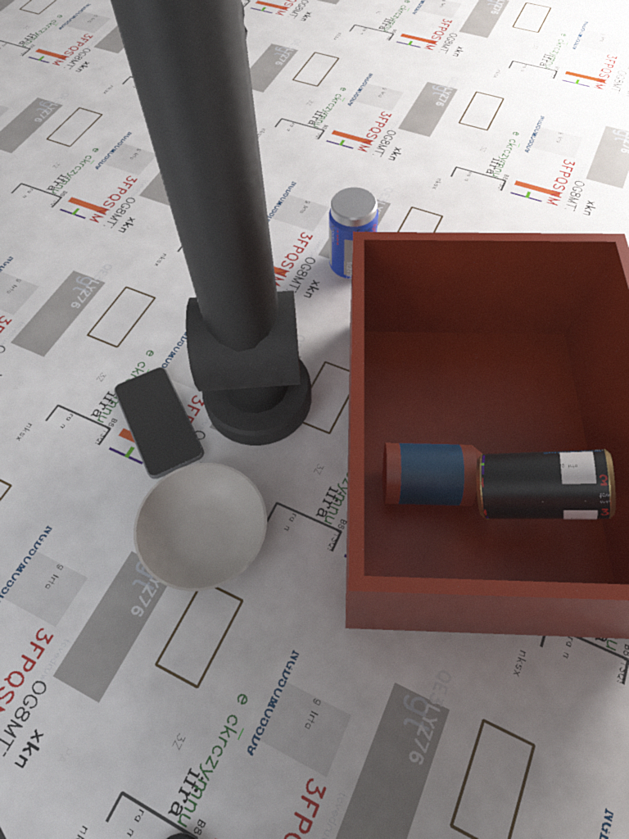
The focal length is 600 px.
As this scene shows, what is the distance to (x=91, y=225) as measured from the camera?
3.056 feet

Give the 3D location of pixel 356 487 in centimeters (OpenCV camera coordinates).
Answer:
(3.7, 5.9, 52.3)

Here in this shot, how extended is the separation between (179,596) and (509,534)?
371 mm

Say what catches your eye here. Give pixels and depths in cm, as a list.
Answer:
- bowl (200, 527): 68.3 cm
- jar (347, 220): 76.6 cm

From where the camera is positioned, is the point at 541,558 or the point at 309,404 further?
the point at 309,404

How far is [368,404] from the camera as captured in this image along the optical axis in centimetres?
75.7

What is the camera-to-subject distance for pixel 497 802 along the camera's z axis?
55.1cm

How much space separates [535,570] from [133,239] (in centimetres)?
72.9

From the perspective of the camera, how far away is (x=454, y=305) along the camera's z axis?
2.486 feet

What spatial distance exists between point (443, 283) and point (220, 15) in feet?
1.417

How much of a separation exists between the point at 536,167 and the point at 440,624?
75.4 centimetres

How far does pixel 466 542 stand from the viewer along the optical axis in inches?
26.24

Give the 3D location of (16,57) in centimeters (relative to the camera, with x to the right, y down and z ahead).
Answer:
(-58.0, -70.4, 116.2)

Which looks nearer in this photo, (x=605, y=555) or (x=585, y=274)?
(x=605, y=555)

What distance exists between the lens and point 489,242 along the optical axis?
2.173 feet

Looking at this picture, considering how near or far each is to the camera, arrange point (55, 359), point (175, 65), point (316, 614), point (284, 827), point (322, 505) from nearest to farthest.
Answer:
point (175, 65) < point (284, 827) < point (316, 614) < point (322, 505) < point (55, 359)

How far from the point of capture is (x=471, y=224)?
909mm

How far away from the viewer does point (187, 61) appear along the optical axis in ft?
1.202
